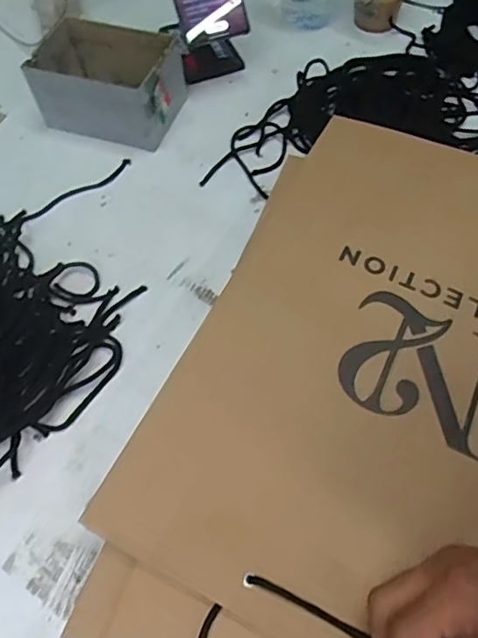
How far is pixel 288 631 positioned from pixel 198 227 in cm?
35.2

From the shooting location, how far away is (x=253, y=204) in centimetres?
56.1

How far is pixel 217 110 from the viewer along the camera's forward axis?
0.637m

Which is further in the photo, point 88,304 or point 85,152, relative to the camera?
point 85,152

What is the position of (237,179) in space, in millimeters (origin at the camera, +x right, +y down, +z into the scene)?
(-2, -149, 581)

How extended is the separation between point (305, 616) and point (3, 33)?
2.518 ft

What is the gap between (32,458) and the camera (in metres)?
0.451

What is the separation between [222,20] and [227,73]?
8.8 cm

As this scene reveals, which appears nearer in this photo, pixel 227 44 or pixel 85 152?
pixel 85 152

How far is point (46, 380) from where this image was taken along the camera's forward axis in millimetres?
477

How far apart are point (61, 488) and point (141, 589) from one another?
108mm

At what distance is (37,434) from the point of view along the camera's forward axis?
45.9cm

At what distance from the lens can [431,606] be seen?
0.298m

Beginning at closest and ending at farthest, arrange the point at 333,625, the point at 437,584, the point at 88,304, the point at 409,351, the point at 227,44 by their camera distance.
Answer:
the point at 437,584 < the point at 333,625 < the point at 409,351 < the point at 88,304 < the point at 227,44

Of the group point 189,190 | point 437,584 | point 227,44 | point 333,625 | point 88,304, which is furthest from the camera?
point 227,44

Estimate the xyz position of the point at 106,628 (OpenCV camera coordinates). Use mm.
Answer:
(-81, 188, 366)

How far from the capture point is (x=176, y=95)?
23.97 inches

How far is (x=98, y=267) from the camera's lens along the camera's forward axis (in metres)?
0.535

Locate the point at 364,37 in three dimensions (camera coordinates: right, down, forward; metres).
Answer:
(0.162, -0.366, 0.684)

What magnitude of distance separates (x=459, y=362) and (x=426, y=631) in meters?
0.195

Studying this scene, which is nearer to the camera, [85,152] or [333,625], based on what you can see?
[333,625]

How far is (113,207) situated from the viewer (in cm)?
57.1

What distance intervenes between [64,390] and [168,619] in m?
0.195
